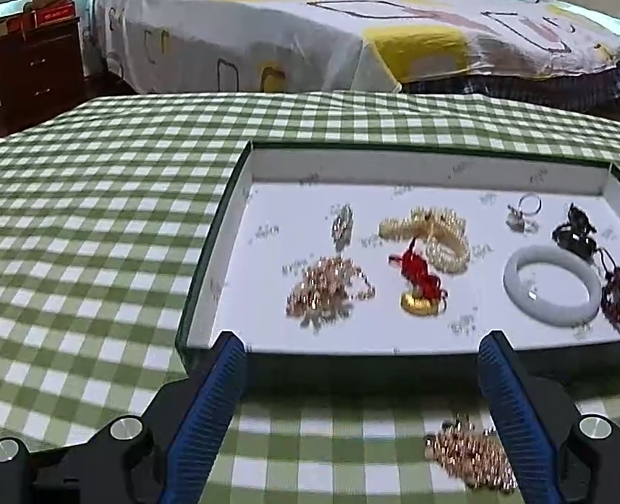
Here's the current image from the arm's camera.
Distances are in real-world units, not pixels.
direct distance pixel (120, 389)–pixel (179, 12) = 110 centimetres
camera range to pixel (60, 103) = 179 centimetres
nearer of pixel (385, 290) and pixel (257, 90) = pixel (385, 290)
